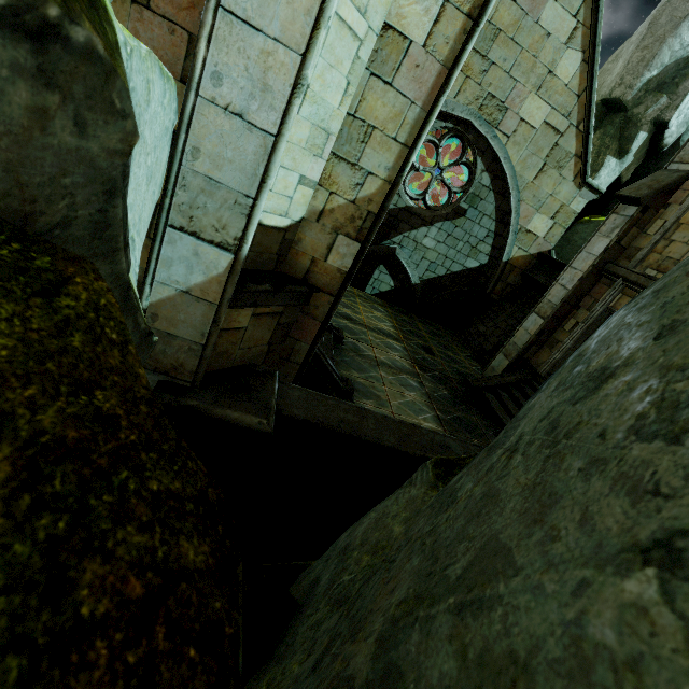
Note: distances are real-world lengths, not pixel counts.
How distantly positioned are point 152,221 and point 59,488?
3.83 meters

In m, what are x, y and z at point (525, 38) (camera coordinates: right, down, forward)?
(5.50, -9.28, 10.44)

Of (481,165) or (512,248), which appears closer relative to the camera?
(481,165)

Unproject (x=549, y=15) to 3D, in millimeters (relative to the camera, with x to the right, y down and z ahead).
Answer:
(6083, -9756, 10219)

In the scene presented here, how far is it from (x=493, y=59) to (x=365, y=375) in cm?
1062

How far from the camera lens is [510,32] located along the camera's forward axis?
33.9 feet

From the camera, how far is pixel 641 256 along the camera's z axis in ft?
29.8

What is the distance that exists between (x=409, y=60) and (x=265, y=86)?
1.93 meters

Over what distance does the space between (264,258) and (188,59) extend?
1973 mm

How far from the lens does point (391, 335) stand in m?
11.4

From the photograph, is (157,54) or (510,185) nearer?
(157,54)

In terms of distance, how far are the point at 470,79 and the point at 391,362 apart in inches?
366

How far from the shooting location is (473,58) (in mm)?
10570

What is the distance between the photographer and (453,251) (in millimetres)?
13680

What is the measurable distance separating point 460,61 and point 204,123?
281 centimetres

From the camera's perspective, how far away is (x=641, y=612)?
1.42 ft

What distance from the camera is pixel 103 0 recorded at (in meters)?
0.73

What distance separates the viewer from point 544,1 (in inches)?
396

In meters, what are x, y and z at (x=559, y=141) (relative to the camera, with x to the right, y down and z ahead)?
(7.46, -7.05, 11.96)

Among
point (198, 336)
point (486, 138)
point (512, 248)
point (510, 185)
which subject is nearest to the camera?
point (198, 336)

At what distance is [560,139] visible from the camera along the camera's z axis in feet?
39.1

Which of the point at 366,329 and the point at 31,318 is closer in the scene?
the point at 31,318

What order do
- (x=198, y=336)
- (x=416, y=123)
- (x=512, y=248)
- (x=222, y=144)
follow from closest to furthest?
(x=222, y=144), (x=198, y=336), (x=416, y=123), (x=512, y=248)
